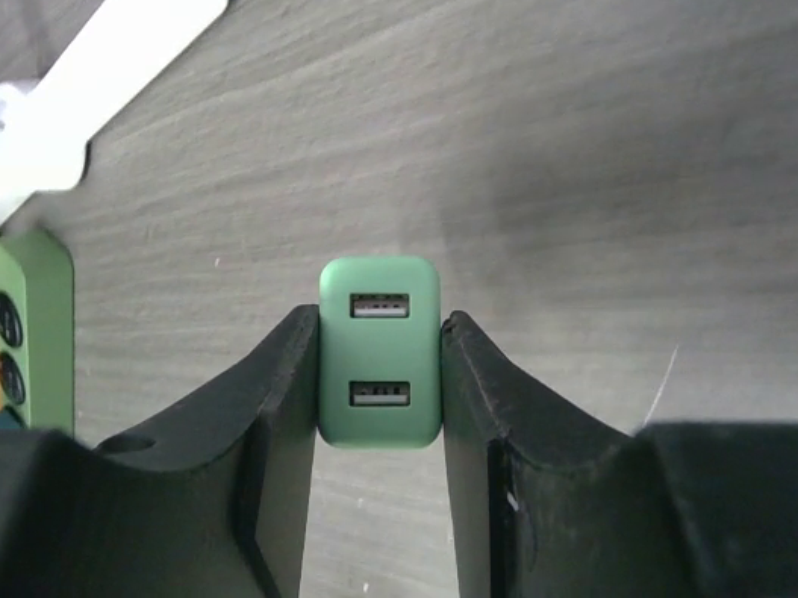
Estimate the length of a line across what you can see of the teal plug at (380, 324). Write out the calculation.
True size ≈ 3.8 cm
Opposite edges: (380, 258), (380, 447)
Apparent size = 447 - 258 = 189 px
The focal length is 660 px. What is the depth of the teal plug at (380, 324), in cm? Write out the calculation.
Depth = focal length × true size / apparent size = 660 × 3.8 / 189 = 13.3 cm
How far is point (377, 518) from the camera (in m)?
0.257
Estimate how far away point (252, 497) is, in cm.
7.1
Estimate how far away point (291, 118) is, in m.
0.238
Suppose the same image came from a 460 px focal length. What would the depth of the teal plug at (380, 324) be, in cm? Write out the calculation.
Depth = focal length × true size / apparent size = 460 × 3.8 / 189 = 9.2 cm
